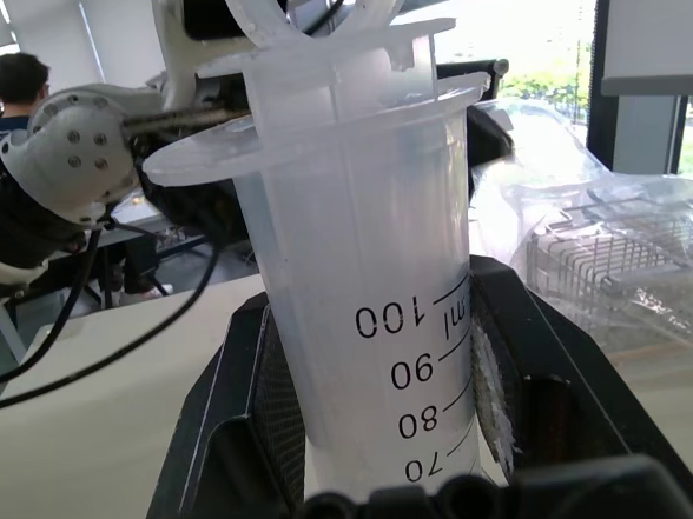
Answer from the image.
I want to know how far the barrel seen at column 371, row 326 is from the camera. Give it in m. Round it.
0.07 meters.

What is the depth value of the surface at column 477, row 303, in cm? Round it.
8 centimeters.

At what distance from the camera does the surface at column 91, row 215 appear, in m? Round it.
0.24 meters.

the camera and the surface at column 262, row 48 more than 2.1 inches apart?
Yep.

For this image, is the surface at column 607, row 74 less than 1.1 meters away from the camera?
Yep.

